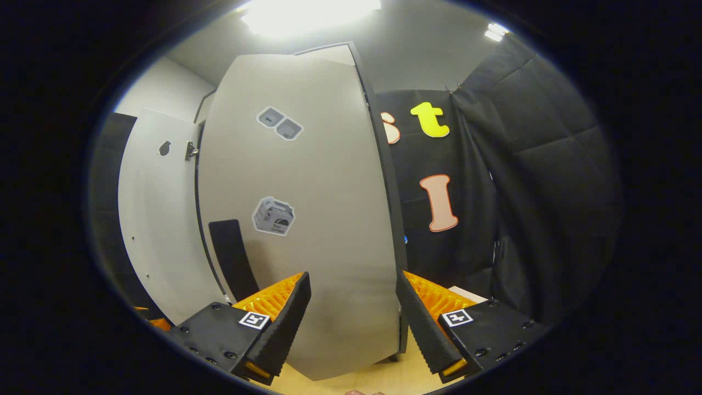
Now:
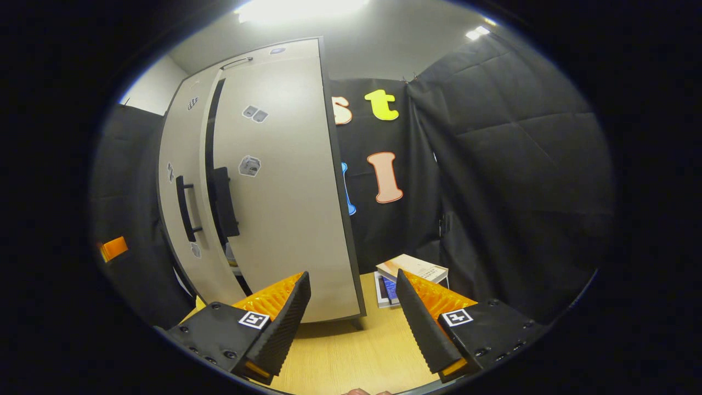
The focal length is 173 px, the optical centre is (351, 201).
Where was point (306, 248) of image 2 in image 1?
[351, 306]
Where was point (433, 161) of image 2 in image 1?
[490, 183]
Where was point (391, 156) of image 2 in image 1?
[446, 178]
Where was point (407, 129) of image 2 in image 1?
[459, 146]
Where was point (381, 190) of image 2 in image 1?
[435, 218]
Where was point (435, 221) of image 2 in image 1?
[490, 250]
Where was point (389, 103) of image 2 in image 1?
[438, 117]
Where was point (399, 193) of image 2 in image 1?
[454, 220]
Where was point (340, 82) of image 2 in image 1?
[383, 95]
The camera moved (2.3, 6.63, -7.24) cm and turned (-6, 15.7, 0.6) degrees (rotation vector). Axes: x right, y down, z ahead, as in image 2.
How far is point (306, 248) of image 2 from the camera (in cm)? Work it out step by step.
Same point in image 1: (351, 306)
Lens distortion: too large to triangulate
Estimated depth ≈ 32.0 cm
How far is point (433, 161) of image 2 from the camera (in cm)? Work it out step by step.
Same point in image 1: (490, 183)
Lens distortion: too large to triangulate
Estimated depth ≈ 90.7 cm
